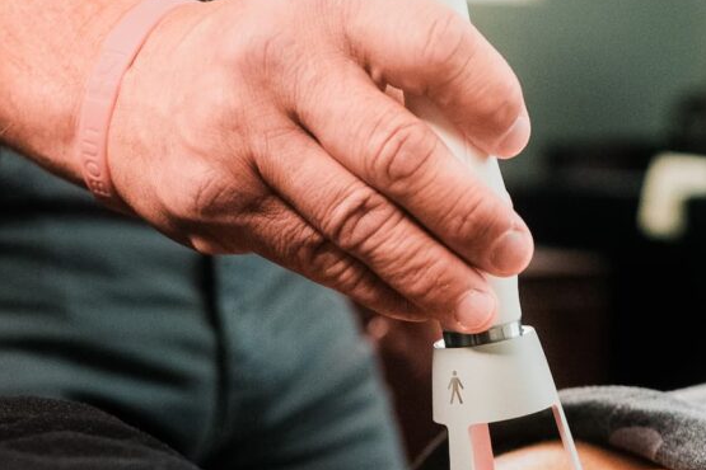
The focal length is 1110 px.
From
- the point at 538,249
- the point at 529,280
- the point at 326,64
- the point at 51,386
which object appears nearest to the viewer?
the point at 326,64

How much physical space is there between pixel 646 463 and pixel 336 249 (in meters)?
0.19

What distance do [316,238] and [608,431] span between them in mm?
186

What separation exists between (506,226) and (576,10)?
3468 millimetres

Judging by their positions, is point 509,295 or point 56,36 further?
point 56,36

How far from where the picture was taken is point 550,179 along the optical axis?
10.3 feet

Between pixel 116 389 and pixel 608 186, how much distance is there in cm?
228

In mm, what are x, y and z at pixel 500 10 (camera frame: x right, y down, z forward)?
(484, -733, 3663)

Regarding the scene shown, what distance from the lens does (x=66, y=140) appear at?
1.92 feet

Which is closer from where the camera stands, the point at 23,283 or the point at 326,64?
the point at 326,64

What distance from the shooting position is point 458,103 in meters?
0.47

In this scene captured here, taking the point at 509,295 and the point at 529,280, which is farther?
the point at 529,280

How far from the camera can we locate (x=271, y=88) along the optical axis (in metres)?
0.49

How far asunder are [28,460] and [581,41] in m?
3.63

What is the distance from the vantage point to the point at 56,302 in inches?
33.5

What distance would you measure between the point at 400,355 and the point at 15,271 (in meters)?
0.85

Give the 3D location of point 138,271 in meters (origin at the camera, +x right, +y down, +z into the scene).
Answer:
(-0.17, 0.03, 0.90)

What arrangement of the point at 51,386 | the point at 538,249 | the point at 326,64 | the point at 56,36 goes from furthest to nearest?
the point at 538,249 > the point at 51,386 > the point at 56,36 > the point at 326,64

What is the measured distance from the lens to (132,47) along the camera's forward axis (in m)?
0.55

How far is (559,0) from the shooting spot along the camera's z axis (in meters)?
3.76

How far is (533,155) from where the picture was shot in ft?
12.4

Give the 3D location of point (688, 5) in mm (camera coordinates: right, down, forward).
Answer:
(1176, -803, 3890)

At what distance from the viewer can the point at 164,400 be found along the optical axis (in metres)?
0.89
